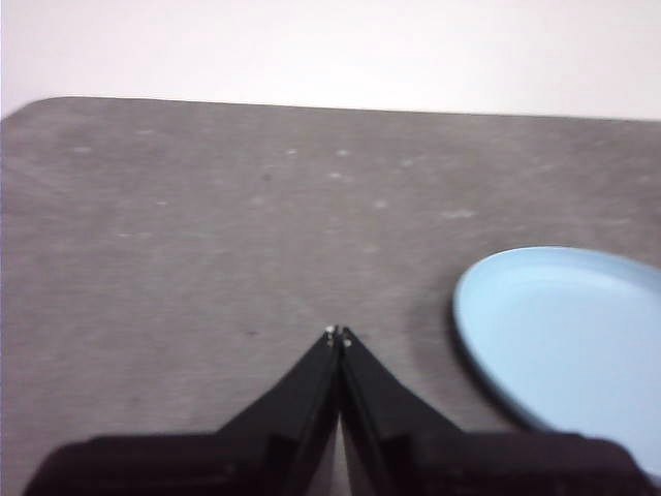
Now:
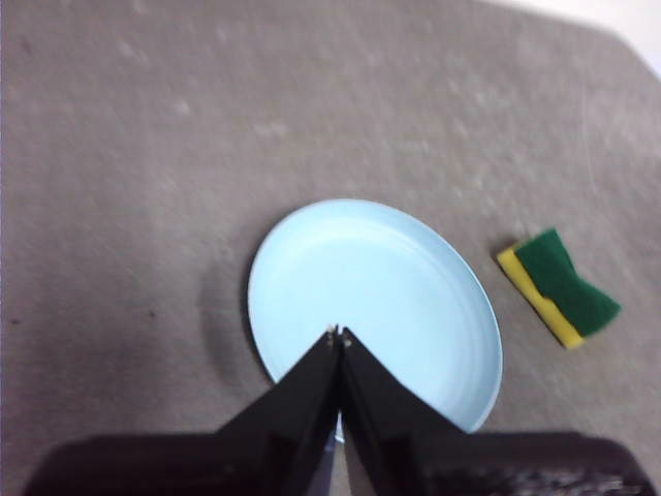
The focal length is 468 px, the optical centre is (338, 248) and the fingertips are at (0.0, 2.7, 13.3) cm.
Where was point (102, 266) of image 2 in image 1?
[321, 300]
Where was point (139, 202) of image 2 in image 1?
[349, 261]
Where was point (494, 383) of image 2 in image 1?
out of view
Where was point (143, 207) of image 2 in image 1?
[351, 264]
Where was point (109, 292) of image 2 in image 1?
[328, 318]
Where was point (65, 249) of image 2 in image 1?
[291, 288]
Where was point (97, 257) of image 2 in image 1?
[317, 294]
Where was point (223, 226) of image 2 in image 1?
[423, 277]
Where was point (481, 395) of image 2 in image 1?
out of view
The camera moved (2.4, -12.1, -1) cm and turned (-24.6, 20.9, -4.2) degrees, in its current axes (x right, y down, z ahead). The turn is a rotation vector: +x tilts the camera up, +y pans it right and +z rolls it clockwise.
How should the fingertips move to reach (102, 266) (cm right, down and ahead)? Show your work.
Match in image 1: (321, 300)
Lens distortion: small
Corrected for the turn = (321, 300) rotated by (24.6, -20.9, 4.2) degrees = (135, 78)
Disparity in y = 78 - 266 = -188 px
Pixels from centre = 78 - 248 = -170 px
Depth = (focal length × move down - pixels from centre × move ahead) / disparity = (468 × (-12.1) - (-170) × (-1)) / (-188) = (-5662.8 - 170) / (-188) = -5832.8 / (-188) = 31.0 cm
Right of the camera ≈ -15.5 cm
Down from the camera ≈ 1.1 cm
From the fingertips = (right, down, depth) - fingertips = (-15.5, 1.1, 31.0) - (0.0, 2.7, 13.3) = (-15.5, -1.6, 17.7) cm
Between the fingers? no
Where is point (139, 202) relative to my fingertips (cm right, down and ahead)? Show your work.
Match in image 1: (349, 261)
Lens distortion: small
Corrected for the turn = (349, 261) rotated by (24.6, -20.9, 4.2) degrees = (169, 34)
Disparity in y = 34 - 202 = -168 px
Pixels from centre = 34 - 248 = -214 px
Depth = (focal length × move down - pixels from centre × move ahead) / disparity = (468 × (-12.1) - (-214) × (-1)) / (-168) = (-5662.8 - 214) / (-168) = -5876.8 / (-168) = 35.0 cm
Right of the camera ≈ -14.7 cm
Down from the camera ≈ -3.5 cm
From the fingertips = (right, down, depth) - fingertips = (-14.7, -3.5, 35.0) - (0.0, 2.7, 13.3) = (-14.7, -6.2, 21.7) cm
Between the fingers? no
